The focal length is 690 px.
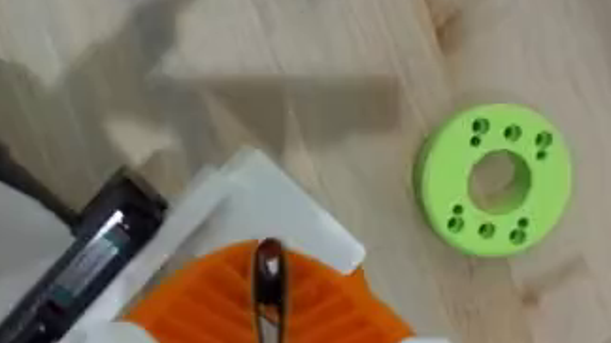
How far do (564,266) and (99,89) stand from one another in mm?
299

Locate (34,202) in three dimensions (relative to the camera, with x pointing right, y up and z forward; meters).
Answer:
(-0.078, -0.009, 0.193)

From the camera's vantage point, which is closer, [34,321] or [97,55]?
[34,321]

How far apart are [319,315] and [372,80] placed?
0.256m

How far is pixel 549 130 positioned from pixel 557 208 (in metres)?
0.045

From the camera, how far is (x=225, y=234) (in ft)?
0.709

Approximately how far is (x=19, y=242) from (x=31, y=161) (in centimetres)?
21.9

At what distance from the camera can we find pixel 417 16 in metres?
0.404

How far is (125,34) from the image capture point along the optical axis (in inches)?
15.05

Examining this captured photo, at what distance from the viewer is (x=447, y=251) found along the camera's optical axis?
424mm

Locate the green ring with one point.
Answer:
(495,181)

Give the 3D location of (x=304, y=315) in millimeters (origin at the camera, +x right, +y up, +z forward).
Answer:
(0, -35, 167)

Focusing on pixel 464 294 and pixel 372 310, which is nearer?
pixel 372 310

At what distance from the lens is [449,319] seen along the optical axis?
1.408 feet

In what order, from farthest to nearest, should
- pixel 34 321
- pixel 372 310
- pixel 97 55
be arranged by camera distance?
1. pixel 97 55
2. pixel 34 321
3. pixel 372 310

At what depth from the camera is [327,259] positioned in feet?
0.748

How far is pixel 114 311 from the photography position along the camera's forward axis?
0.655ft

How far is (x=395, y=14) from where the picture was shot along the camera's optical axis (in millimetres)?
402
